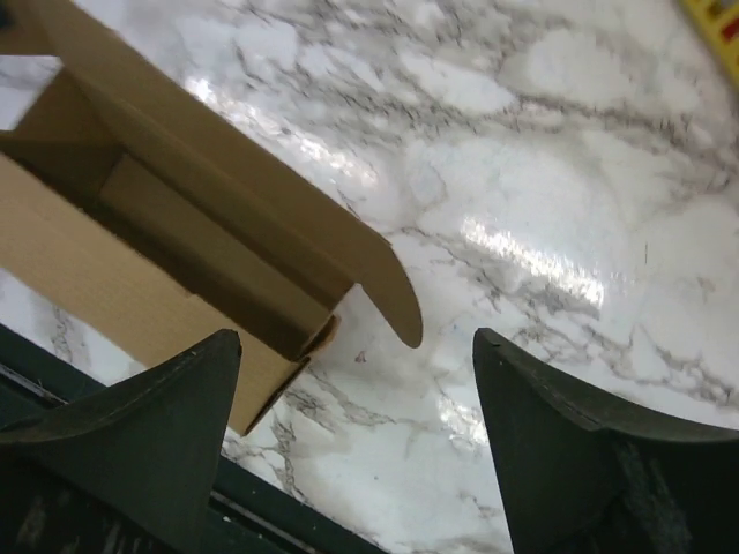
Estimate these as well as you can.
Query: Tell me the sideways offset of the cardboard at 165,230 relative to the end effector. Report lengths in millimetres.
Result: left by 127 millimetres
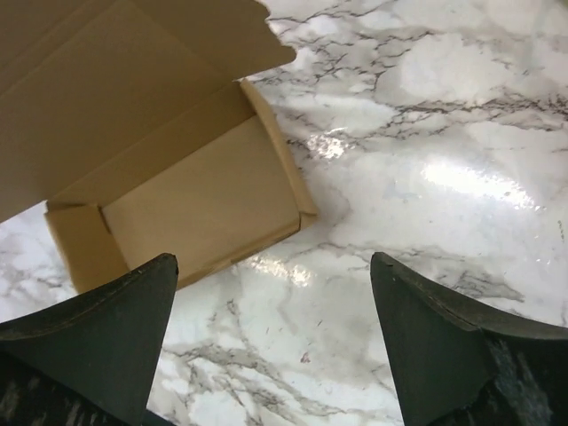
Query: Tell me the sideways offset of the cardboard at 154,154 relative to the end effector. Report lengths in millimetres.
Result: left by 89 millimetres
